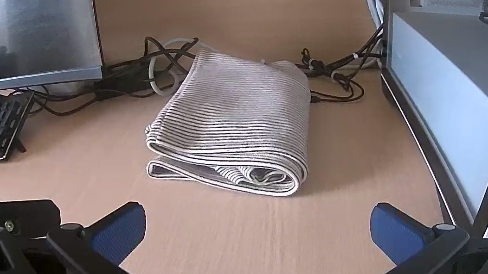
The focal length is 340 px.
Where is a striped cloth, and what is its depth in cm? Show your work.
Location: (234, 116)
Endpoints: (161, 109), (308, 132)
Size in pixels = sqrt((308 - 161)^2 + (132 - 109)^2) = 149 px
True size ≈ 15.6 cm
Distance from the camera = focal length * true size / size in pixels = 340 * 15.6 / 149 = 35.6 cm
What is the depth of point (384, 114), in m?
0.428
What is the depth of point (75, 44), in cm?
38.0
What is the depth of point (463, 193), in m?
0.231
